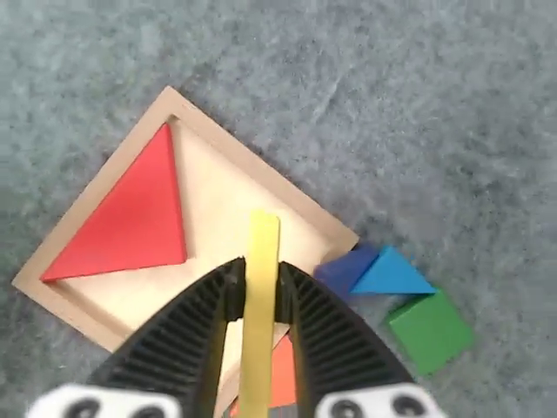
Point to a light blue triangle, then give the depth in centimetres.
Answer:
(x=392, y=274), 21 centimetres
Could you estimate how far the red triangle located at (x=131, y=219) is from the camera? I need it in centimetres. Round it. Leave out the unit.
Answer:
20
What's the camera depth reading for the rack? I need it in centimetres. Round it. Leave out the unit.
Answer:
Can't see any rack.
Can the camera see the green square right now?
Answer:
Yes.
